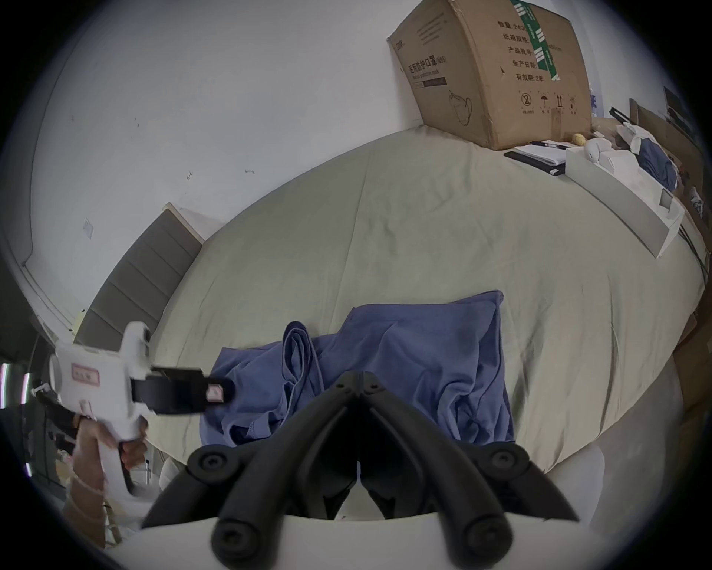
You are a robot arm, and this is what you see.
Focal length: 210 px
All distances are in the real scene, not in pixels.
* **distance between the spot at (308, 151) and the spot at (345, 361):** 104.0 cm
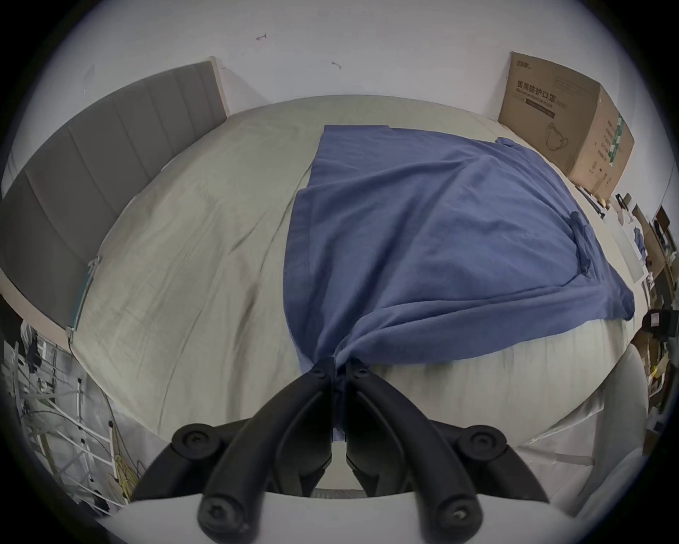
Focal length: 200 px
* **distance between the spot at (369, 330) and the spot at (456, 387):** 7.9 cm
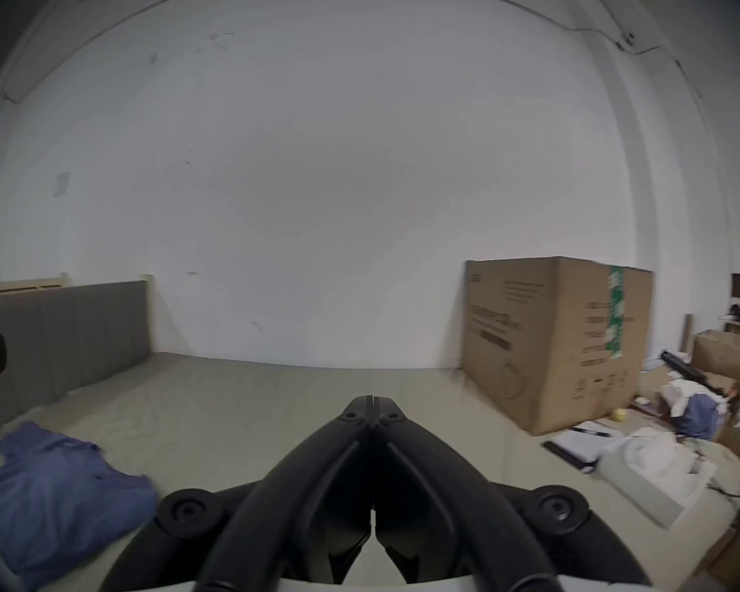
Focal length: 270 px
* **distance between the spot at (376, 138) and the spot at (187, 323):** 122.9 cm
